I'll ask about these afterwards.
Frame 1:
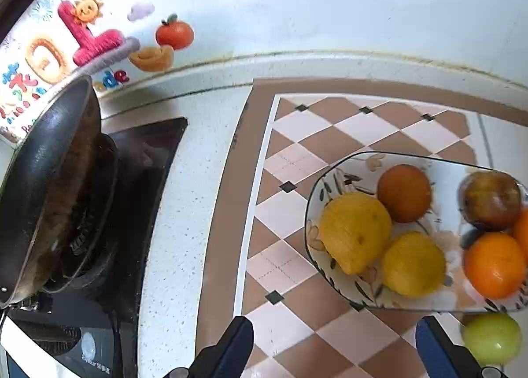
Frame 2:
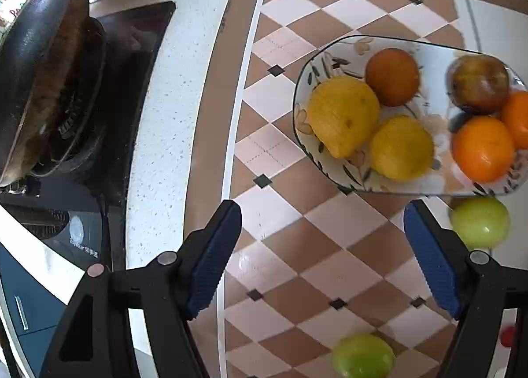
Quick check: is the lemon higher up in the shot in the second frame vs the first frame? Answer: Yes.
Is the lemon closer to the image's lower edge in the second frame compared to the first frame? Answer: No.
